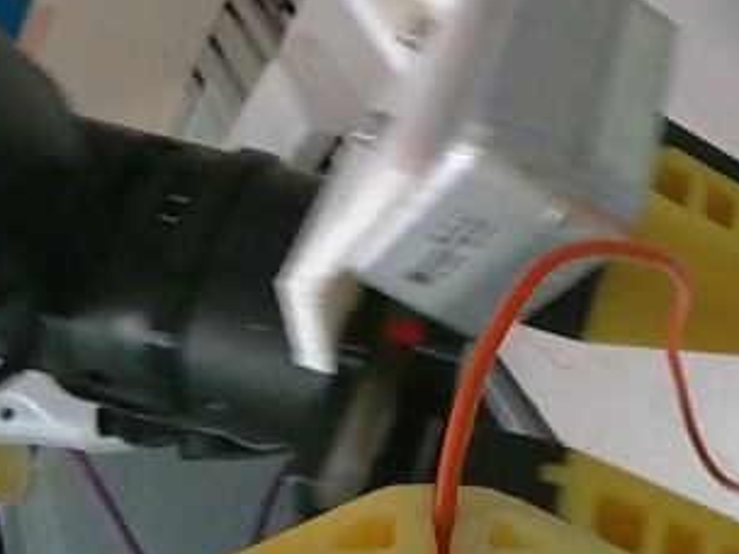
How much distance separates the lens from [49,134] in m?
0.16

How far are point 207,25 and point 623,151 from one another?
1.973 ft

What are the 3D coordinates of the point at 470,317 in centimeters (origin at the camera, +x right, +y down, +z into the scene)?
(1.4, 0.5, 13.4)

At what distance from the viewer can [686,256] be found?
7.22 inches

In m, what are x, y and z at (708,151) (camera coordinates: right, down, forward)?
(0.073, -0.027, 0.200)

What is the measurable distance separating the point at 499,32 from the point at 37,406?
11.90 inches

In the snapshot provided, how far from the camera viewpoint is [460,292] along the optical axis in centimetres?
12.9

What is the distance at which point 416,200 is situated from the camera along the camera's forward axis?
11.4 cm

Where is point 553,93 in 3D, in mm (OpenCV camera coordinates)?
(22, -22, 111)

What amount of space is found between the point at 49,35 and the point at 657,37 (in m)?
0.58

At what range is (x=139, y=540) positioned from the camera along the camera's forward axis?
0.71m

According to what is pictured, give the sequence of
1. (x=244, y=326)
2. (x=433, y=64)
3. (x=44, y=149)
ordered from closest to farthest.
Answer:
(x=433, y=64) < (x=44, y=149) < (x=244, y=326)

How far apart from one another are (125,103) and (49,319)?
1.760 ft

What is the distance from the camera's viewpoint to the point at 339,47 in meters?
0.55

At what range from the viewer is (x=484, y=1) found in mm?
122

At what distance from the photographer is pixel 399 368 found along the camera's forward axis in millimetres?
166

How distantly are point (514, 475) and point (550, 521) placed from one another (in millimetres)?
71

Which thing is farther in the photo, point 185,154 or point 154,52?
point 154,52

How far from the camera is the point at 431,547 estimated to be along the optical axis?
7.9cm

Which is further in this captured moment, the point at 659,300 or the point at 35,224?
the point at 659,300

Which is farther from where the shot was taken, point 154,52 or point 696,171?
point 154,52

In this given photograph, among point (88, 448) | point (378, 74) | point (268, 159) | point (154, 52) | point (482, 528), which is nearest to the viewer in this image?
point (482, 528)
